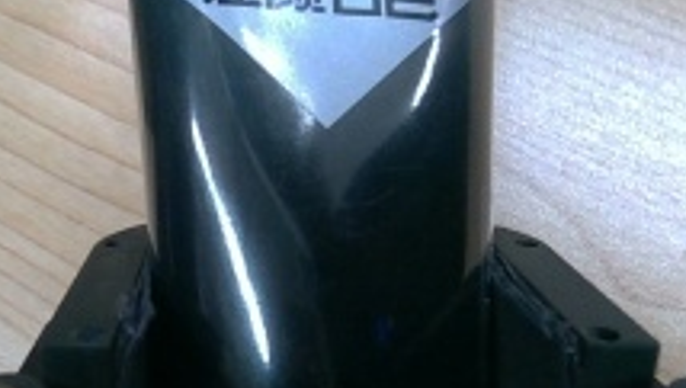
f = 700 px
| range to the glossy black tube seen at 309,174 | 2.9 inches. |
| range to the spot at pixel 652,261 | 5.2 inches. |
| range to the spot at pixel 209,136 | 2.9 inches. |
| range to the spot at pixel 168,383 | 3.1 inches. |
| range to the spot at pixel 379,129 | 2.9 inches. |
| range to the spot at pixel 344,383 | 2.9 inches. |
